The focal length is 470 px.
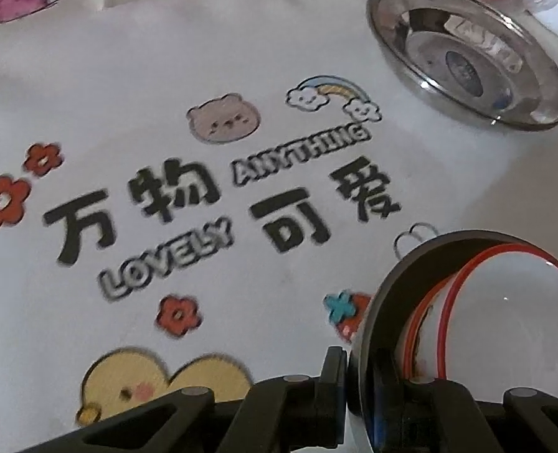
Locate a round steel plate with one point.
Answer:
(466, 63)

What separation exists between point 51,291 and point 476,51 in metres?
0.33

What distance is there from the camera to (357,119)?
0.896 feet

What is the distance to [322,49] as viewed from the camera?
0.30 meters

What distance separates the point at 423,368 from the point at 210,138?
16.6 centimetres

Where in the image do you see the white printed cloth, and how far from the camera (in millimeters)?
[15,119], 226 millimeters

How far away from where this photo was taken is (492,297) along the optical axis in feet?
0.49

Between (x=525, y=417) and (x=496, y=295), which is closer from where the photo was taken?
(x=525, y=417)

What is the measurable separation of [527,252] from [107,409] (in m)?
0.17

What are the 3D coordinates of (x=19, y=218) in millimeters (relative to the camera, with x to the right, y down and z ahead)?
(-126, -5, 200)

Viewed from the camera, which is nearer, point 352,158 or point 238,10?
point 352,158

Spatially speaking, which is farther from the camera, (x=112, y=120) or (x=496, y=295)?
(x=112, y=120)

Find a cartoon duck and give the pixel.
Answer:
(159, 386)

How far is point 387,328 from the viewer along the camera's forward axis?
0.14 metres

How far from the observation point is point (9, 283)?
18.4cm

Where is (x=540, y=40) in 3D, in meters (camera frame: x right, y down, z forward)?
(0.255, -0.194, 0.390)

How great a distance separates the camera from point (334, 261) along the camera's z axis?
0.22 m

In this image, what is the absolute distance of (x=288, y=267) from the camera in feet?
0.71

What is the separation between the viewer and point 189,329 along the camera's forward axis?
0.629ft

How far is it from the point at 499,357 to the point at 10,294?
0.660 ft
